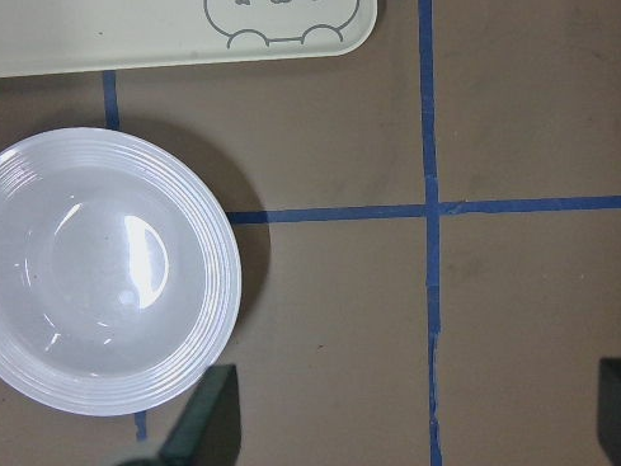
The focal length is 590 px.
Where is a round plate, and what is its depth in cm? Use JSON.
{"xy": [102, 268], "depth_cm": 47.1}
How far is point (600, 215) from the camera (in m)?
0.467
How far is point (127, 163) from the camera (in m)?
0.436
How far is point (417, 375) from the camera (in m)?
0.489
